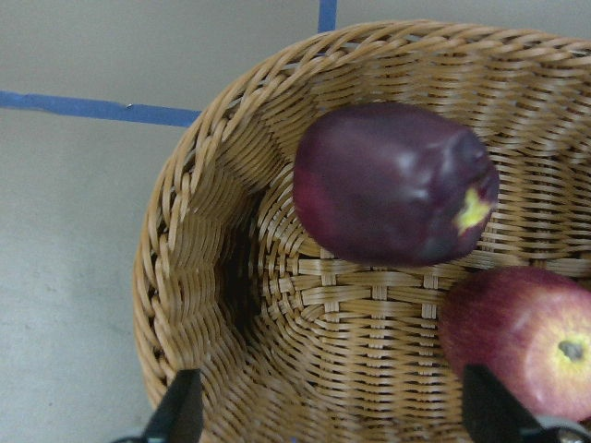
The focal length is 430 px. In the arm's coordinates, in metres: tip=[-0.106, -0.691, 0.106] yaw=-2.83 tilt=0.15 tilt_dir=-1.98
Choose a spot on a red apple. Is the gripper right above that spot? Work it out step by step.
Red apple: at (518, 320)
Going straight down, the gripper lands at: (303, 322)
Error right in the picture ≈ 0.093 m
Error up in the picture ≈ 0.010 m
Picture right, in the arm's axes = (cos(yaw), sin(yaw)) = (cos(-2.83), sin(-2.83)) = (-0.952, -0.307)
Picture up, in the arm's axes = (-sin(yaw), cos(yaw)) = (0.307, -0.952)
Move = error right × picture right + error up × picture up = 0.093 × (-0.952, -0.307) + 0.010 × (0.307, -0.952) = (-0.085, -0.038) m
New position = tip + move = (-0.106, -0.691) + (-0.085, -0.038) = (-0.191, -0.729) m
Length of the move = √((-0.085)² + (-0.038)²) = 0.093 m
Lined up (within 0.02 m)? 0.093 ≥ 0.02, so no
